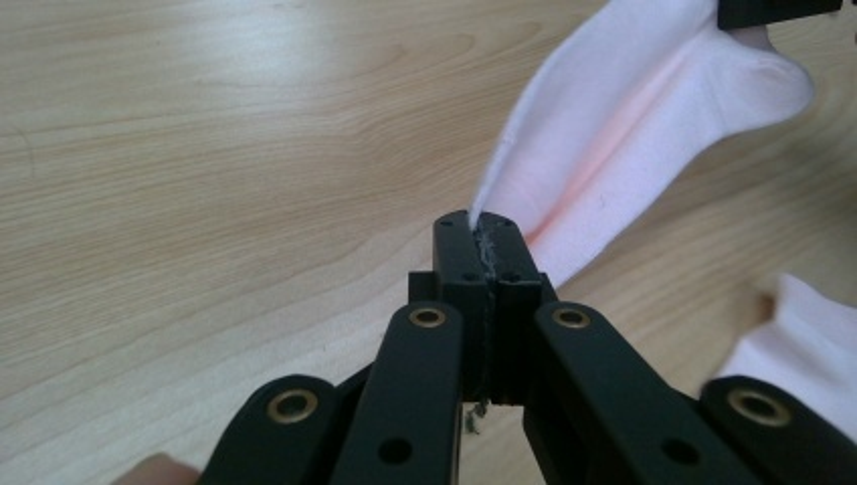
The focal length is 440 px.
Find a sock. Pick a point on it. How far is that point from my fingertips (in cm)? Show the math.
Where the fingertips would meet: pixel (466, 271), depth ~ 11.4 cm
Sock: pixel (625, 130), depth ~ 17.4 cm
Ahead = object depth - fingertip depth = 17.4 - 11.4 = 6.0 cm
Right of the fingertips ~ 6.9 cm
Down from the fingertips ~ -5.2 cm
Straight-line distance = sqrt(ahead**2 + right**2 + down**2) = sqrt(6.0**2 + 6.9**2 + (-5.2)**2) = 10.5 cm
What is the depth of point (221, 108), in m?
0.178
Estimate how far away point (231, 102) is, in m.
0.181
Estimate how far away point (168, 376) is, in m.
0.126
